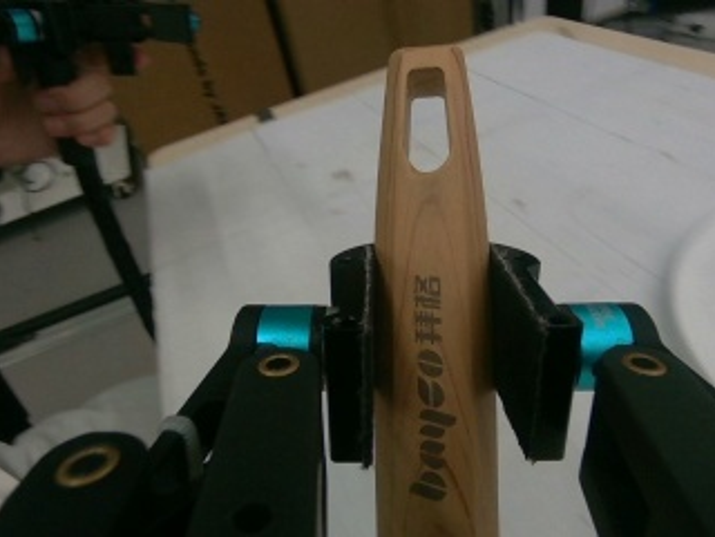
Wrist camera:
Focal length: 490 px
> How far away from the viewer does the handle at (427, 278) sit in centimetres? Return JSON.
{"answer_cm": 8.5}
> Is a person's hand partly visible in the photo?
Yes, at the upper left
> Checking: how far is the spot at (217, 323) from my camera right now in centimetres? Return JSON.
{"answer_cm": 31.4}
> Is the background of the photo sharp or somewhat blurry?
Somewhat blurry
> The spot at (365, 415) or the spot at (280, 511): which one is farther away from the camera? Return JSON.
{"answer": "spot at (365, 415)"}
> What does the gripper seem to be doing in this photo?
Holding a wooden handle
> How far would I have to move to get from the spot at (59, 327) to the handle at (427, 278) in a straight line in centimetres? Return JSON.
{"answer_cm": 162.8}
